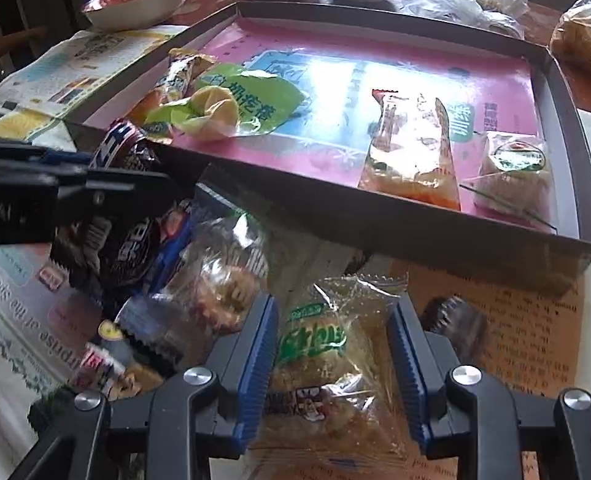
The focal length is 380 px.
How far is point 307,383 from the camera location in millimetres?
101

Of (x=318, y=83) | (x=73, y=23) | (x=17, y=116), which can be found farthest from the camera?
(x=73, y=23)

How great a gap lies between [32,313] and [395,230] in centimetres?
18.5

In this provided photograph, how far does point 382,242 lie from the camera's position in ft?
0.532

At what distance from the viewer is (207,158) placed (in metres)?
0.161

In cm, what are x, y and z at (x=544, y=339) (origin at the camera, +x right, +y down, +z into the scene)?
(10.5, 4.6, 13.3)

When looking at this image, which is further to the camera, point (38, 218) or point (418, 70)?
point (418, 70)

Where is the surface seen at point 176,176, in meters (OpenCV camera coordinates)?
(-0.060, -0.030, 0.179)

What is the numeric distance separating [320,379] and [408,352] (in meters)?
0.025

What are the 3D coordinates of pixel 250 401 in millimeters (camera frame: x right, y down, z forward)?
(-11, 37, 81)

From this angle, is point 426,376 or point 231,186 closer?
point 426,376

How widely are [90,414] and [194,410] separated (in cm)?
2.4

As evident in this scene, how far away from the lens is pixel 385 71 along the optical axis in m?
0.260

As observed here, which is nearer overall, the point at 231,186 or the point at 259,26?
the point at 231,186

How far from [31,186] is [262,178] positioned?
3.75 inches

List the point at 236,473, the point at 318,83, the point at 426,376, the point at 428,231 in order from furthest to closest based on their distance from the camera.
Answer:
the point at 318,83 > the point at 428,231 > the point at 236,473 > the point at 426,376

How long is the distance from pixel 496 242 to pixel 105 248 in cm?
15.7

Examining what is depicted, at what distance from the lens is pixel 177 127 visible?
0.610ft

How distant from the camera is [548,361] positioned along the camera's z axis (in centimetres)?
12.6

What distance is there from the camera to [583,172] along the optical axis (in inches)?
5.80

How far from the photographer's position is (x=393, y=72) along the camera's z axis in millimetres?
258

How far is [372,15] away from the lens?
0.286 m

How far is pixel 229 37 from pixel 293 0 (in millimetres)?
200
